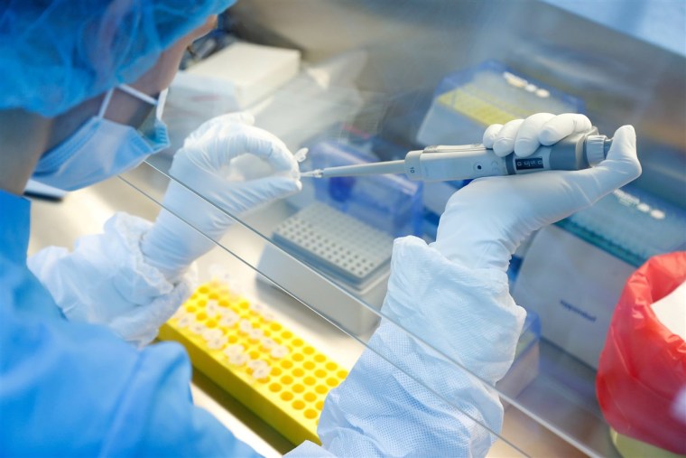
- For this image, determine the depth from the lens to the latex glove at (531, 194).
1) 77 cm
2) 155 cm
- 1) 77 cm
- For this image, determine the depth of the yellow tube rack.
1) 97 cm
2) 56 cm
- 1) 97 cm
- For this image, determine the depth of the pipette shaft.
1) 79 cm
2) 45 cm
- 1) 79 cm
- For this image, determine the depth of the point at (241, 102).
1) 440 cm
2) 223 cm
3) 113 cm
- 3) 113 cm
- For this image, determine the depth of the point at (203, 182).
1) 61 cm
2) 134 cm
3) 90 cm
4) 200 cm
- 3) 90 cm
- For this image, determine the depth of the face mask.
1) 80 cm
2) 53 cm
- 1) 80 cm
